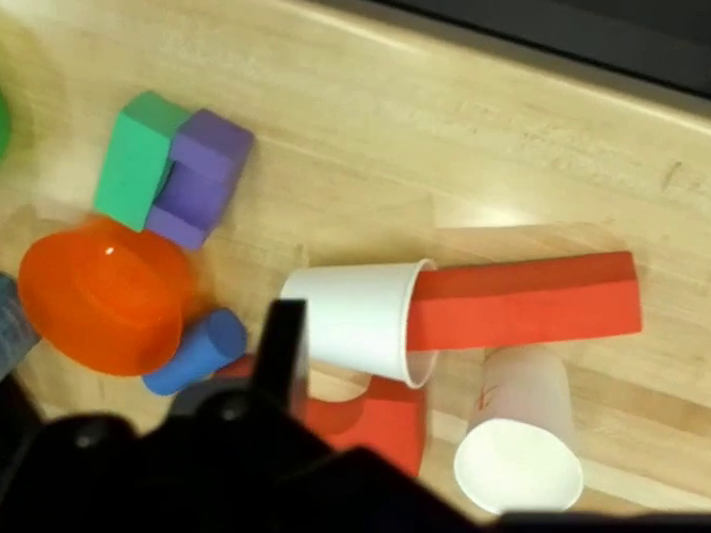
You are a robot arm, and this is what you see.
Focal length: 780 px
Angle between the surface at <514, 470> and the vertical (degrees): 85
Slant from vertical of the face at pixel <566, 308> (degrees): 84
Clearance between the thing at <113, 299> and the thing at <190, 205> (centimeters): 2
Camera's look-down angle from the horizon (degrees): 54
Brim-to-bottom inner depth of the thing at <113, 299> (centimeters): 4
